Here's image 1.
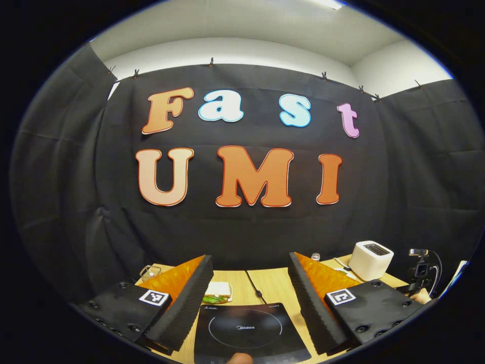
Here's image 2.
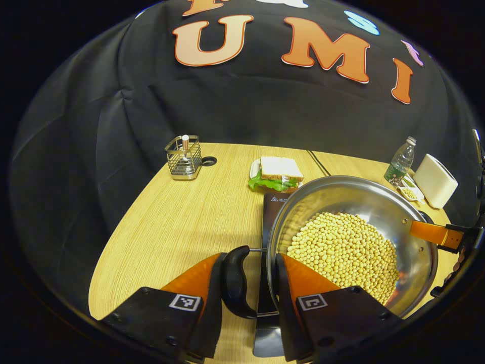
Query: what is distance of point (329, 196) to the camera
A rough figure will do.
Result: approx. 22 centimeters
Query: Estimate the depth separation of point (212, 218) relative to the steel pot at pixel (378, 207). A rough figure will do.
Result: approx. 12 centimeters
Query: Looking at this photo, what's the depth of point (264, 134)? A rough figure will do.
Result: approx. 62 centimeters
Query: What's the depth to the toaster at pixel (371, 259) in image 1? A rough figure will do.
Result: approx. 45 centimeters
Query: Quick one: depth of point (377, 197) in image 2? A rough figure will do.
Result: approx. 20 centimeters
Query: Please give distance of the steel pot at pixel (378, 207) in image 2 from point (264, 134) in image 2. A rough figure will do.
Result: approx. 51 centimeters
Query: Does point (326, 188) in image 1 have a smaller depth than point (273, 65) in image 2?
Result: nope
